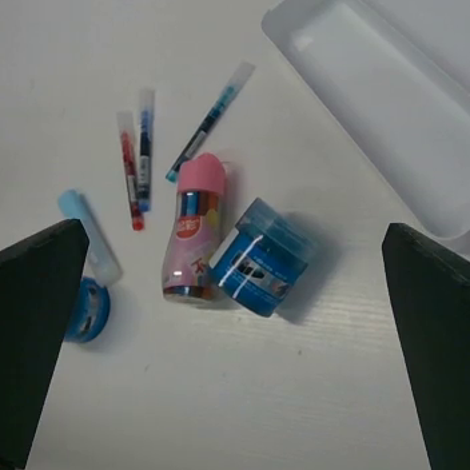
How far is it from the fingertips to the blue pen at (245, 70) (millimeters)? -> That's about 394 mm.
